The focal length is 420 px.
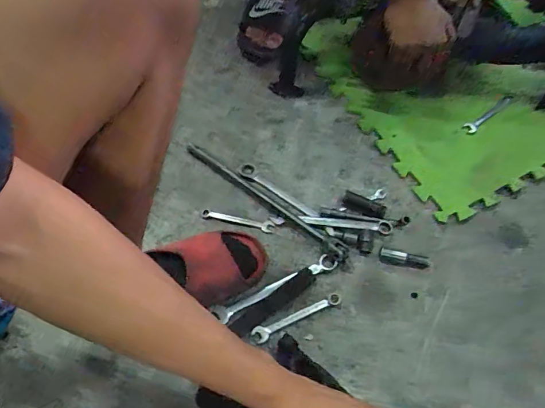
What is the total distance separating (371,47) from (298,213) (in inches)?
14.53

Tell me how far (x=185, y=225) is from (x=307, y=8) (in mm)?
482

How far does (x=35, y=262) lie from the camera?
275 mm

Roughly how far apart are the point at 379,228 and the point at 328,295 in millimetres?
146

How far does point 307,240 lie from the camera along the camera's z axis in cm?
70.1

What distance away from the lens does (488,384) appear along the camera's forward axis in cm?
58.4

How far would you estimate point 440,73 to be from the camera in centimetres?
84.0

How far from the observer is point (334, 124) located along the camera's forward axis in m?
0.846

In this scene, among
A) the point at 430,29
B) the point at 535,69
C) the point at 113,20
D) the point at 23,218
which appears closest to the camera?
the point at 23,218

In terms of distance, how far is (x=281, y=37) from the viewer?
88.3cm

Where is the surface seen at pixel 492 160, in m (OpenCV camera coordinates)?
(0.420, -0.084, 0.801)

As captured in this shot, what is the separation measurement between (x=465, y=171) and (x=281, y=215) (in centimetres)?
35.9

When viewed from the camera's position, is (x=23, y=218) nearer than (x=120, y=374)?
Yes

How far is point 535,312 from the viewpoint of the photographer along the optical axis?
644 millimetres

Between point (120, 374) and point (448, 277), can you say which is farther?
point (448, 277)

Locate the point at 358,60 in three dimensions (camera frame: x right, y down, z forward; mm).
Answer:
(177, -294, 859)

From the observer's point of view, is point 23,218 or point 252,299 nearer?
point 23,218

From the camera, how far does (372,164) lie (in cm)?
77.4

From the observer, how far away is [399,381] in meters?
0.596

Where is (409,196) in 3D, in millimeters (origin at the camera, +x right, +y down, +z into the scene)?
(244, -14, 748)

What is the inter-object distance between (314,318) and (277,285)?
0.078 metres

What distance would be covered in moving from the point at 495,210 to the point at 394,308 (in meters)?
0.264

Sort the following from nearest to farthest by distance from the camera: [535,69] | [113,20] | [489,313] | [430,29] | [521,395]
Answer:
[113,20] < [521,395] < [489,313] < [430,29] < [535,69]
